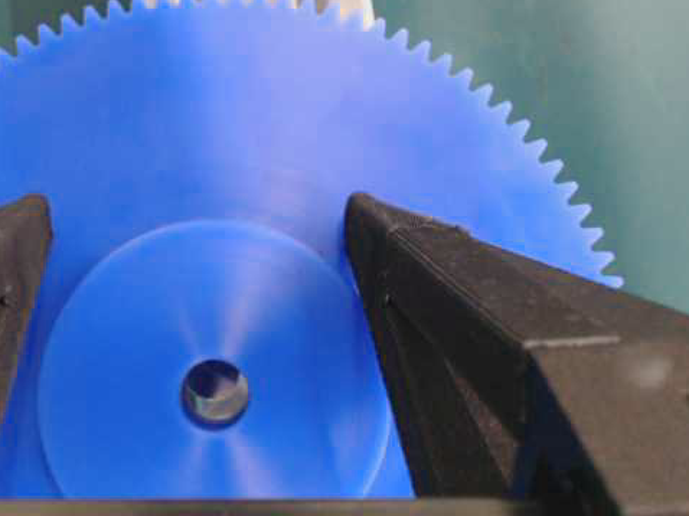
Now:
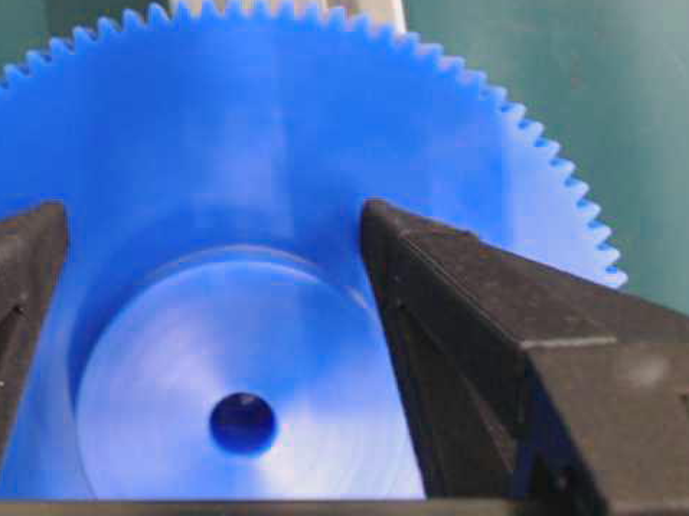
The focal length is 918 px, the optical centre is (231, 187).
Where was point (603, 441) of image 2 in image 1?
on the gripper
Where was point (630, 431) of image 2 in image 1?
on the gripper
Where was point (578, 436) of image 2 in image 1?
on the gripper
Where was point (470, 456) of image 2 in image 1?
on the gripper
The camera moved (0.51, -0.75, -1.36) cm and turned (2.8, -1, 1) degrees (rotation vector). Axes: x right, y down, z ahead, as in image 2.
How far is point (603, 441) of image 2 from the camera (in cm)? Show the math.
Match in image 1: it moves with the camera, so can't triangulate
Depth ≈ 7.2 cm
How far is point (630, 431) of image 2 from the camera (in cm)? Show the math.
Match in image 1: it moves with the camera, so can't triangulate
Depth ≈ 7.3 cm
